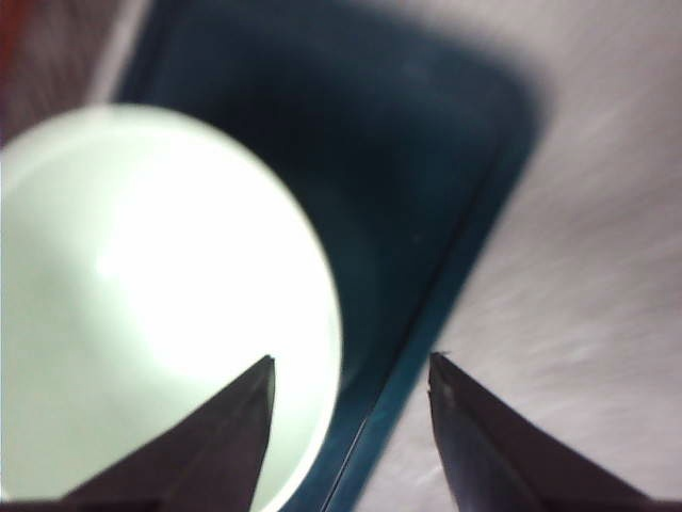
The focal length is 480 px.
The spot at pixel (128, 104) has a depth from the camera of 208 millimetres.
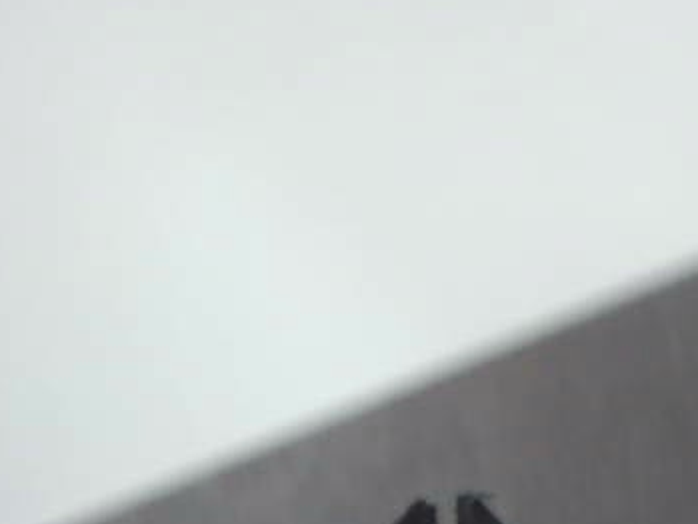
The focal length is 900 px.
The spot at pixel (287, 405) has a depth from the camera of 777 millimetres.
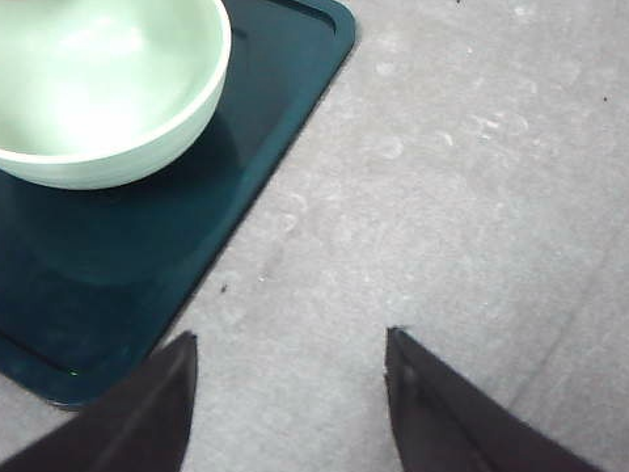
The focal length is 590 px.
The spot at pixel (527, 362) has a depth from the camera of 263 millimetres.
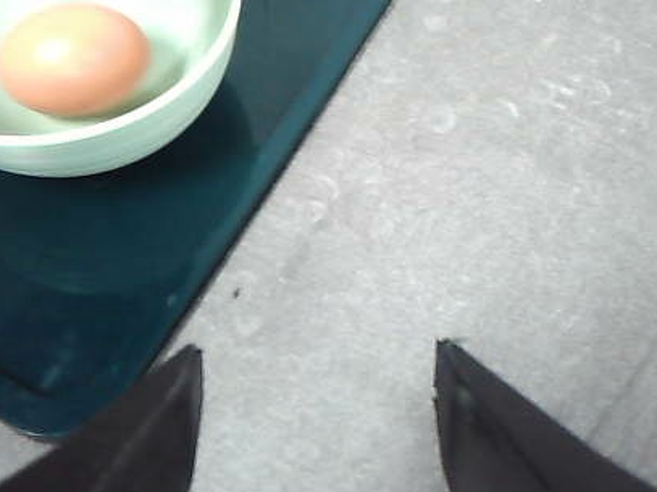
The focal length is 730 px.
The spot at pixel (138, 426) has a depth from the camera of 96 millimetres.
